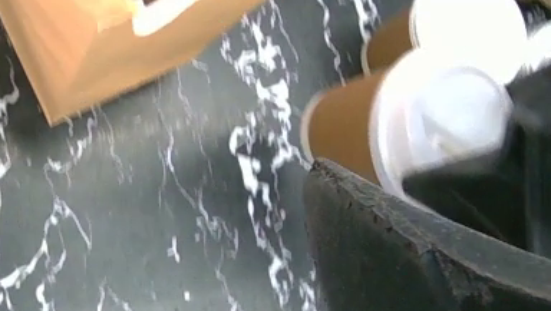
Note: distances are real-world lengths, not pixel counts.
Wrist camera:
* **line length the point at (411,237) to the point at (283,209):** 0.401 meters.
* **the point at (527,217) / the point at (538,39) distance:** 0.389 meters.
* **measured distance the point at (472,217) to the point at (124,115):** 0.259 meters.
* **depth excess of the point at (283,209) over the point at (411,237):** 0.400 meters.
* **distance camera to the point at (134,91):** 0.462 meters.
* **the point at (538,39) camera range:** 0.592 meters.
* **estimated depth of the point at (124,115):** 0.457 meters.
